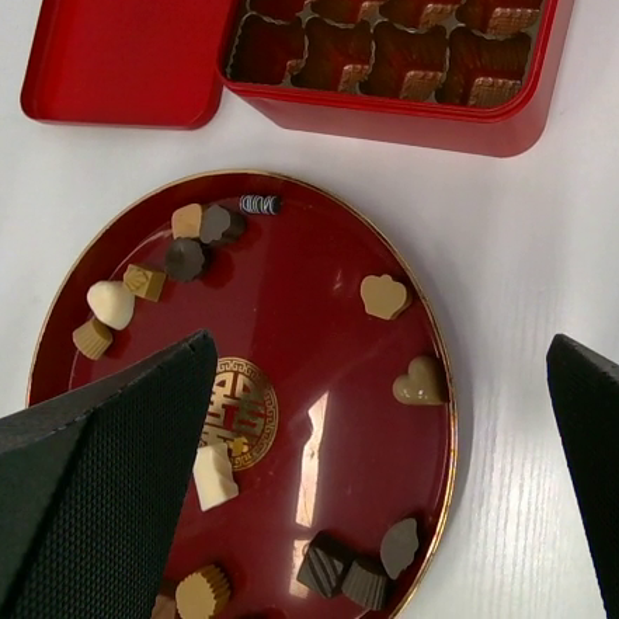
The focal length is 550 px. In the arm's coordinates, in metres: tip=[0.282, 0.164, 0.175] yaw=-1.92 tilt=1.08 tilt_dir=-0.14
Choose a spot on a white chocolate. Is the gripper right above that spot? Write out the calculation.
White chocolate: pixel (214, 479)
Going straight down, the gripper lands at: (491, 361)
Error right in the picture ≈ -0.161 m
Error up in the picture ≈ -0.070 m
Picture right, in the arm's axes = (cos(yaw), sin(yaw)) = (cos(-1.92), sin(-1.92)) = (-0.342, -0.940)
Picture up, in the arm's axes = (-sin(yaw), cos(yaw)) = (0.940, -0.342)
Move = error right · picture right + error up · picture up = -0.161 · (-0.342, -0.940) + (-0.070) · (0.940, -0.342) = (-0.011, 0.175) m
Target = tip + move = (0.282, 0.164) + (-0.011, 0.175) = (0.271, 0.339) m
Length of the move = √((-0.011)² + 0.175²) = 0.175 m
Lined up (within 0.02 m)? 0.175 ≥ 0.02, so no
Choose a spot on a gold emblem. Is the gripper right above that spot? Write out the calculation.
Gold emblem: pixel (242, 416)
Going straight down, the gripper lands at: (491, 361)
Error right in the picture ≈ -0.155 m
Error up in the picture ≈ -0.034 m
Picture right, in the arm's axes = (cos(yaw), sin(yaw)) = (cos(-1.92), sin(-1.92)) = (-0.342, -0.940)
Picture up, in the arm's axes = (-sin(yaw), cos(yaw)) = (0.940, -0.342)
Move = error right · picture right + error up · picture up = -0.155 · (-0.342, -0.940) + (-0.034) · (0.940, -0.342) = (0.021, 0.157) m
Target = tip + move = (0.282, 0.164) + (0.021, 0.157) = (0.303, 0.321) m
Length of the move = √(0.021² + 0.157²) = 0.158 m
Lined up (within 0.02 m)? 0.158 ≥ 0.02, so no
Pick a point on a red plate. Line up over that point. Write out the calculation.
Red plate: pixel (357, 461)
Going straight down, the gripper lands at: (491, 361)
Error right in the picture ≈ -0.077 m
Error up in the picture ≈ -0.057 m
Picture right, in the arm's axes = (cos(yaw), sin(yaw)) = (cos(-1.92), sin(-1.92)) = (-0.342, -0.940)
Picture up, in the arm's axes = (-sin(yaw), cos(yaw)) = (0.940, -0.342)
Move = error right · picture right + error up · picture up = -0.077 · (-0.342, -0.940) + (-0.057) · (0.940, -0.342) = (-0.027, 0.092) m
Target = tip + move = (0.282, 0.164) + (-0.027, 0.092) = (0.255, 0.256) m
Length of the move = √((-0.027)² + 0.092²) = 0.096 m
Lined up to begin with (within 0.02 m)? 0.096 ≥ 0.02, so no
